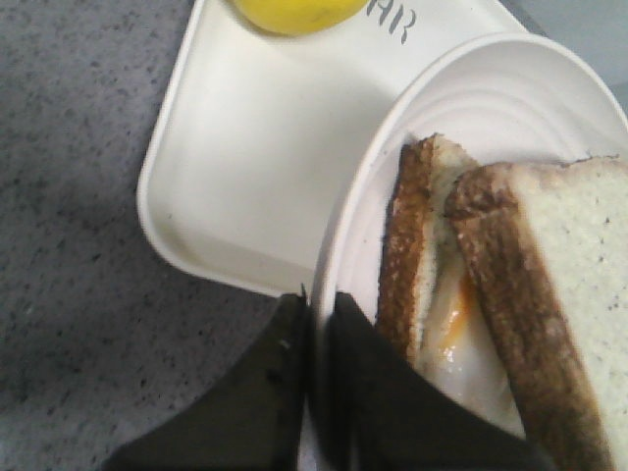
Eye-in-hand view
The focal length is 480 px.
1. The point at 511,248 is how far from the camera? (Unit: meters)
The estimated depth of the point at 511,248 from the camera is 0.150 meters.
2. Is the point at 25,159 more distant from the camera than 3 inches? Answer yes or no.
yes
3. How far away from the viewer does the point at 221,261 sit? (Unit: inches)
From the lens, the point at 221,261 is about 8.7 inches away.
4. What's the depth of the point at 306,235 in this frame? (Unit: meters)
Seen from the camera, the point at 306,235 lies at a depth of 0.260 meters.
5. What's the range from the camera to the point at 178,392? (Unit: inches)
Along the camera's viewing axis, the point at 178,392 is 8.0 inches out.
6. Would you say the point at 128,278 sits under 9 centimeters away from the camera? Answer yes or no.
no
